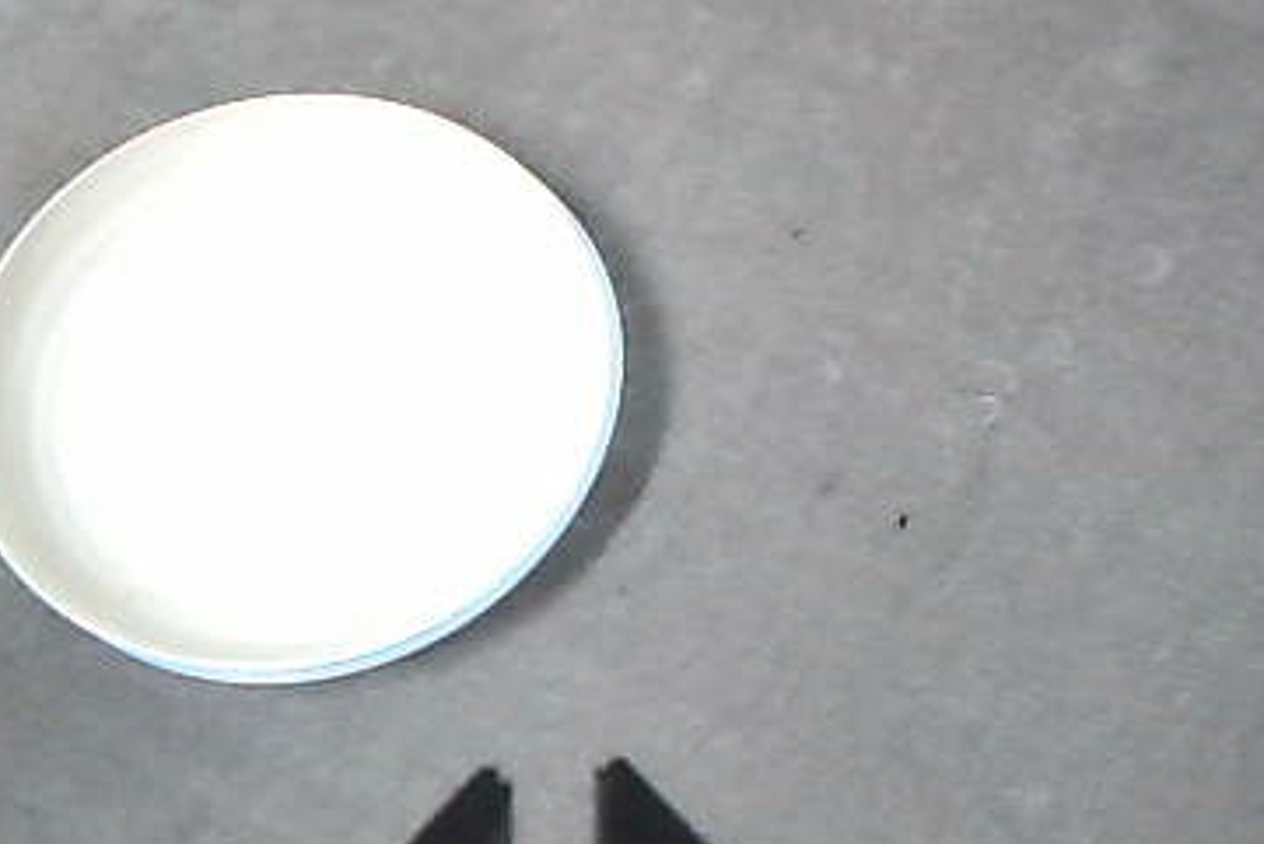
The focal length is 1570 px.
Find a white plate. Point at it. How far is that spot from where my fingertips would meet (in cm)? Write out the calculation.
Where the fingertips would meet: pixel (559, 819), depth ~ 12.3 cm
White plate: pixel (288, 365), depth ~ 50.8 cm
Forward = object depth - fingertip depth = 50.8 - 12.3 = 38.5 cm
Right of the fingertips ~ -8.4 cm
Down from the fingertips ~ -5.4 cm
Distance = sqrt(forward**2 + right**2 + down**2) = sqrt(38.5**2 + (-8.4)**2 + (-5.4)**2) = 39.8 cm
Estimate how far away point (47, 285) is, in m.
0.522
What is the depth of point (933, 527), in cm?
46.6
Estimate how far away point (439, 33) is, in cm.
58.0
